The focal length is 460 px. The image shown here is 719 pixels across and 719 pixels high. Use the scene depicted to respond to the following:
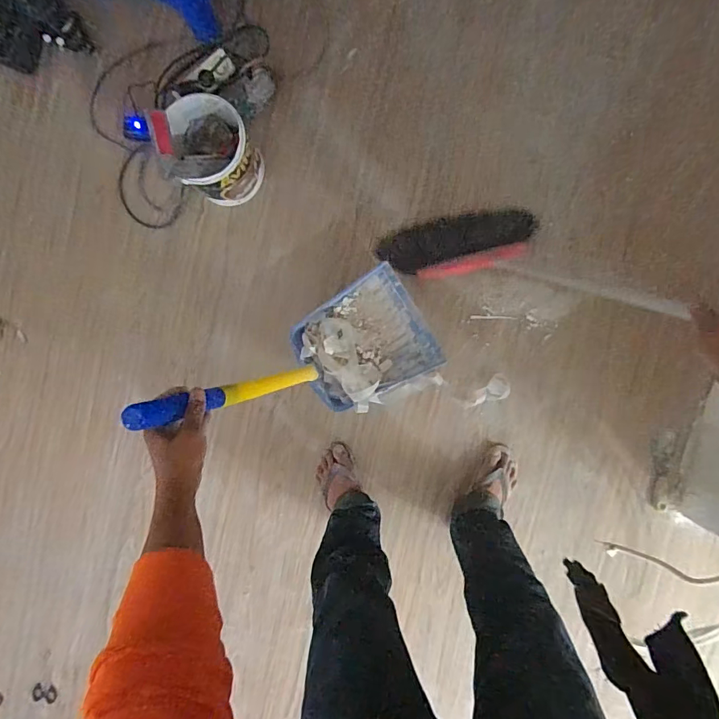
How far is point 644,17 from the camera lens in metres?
1.00

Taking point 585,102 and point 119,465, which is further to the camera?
point 119,465

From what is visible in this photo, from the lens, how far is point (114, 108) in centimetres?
106.0

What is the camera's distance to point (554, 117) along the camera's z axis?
40.42 inches

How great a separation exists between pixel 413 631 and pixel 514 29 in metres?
1.43

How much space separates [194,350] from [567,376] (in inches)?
35.55

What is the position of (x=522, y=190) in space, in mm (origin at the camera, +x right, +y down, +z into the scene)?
(378, -391, 1057)

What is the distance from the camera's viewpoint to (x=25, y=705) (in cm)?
117.7

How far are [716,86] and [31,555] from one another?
6.441 ft

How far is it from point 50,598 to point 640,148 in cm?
179.9

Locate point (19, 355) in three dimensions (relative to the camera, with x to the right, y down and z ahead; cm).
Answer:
(-84.0, -0.9, 112.3)

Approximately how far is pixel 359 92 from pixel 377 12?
0.567 ft

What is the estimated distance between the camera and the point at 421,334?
101.6 centimetres

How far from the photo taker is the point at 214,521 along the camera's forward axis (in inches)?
44.46

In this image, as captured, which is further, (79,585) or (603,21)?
(79,585)

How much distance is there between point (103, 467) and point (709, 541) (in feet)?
4.76

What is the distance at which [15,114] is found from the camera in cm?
108.2

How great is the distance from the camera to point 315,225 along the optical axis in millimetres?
1086

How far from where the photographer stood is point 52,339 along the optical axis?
1.12m

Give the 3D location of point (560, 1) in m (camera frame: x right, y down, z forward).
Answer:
(0.440, -0.782, 0.996)
